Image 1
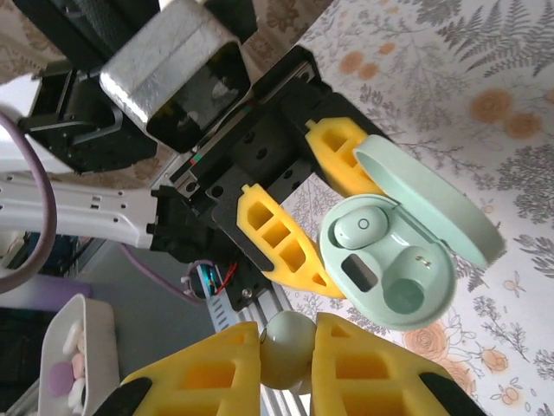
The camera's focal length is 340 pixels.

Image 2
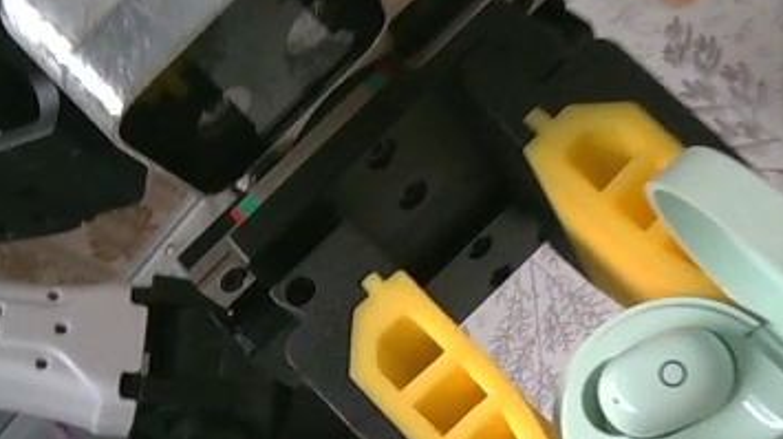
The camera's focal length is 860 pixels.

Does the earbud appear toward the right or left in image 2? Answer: right
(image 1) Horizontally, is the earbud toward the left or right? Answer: right
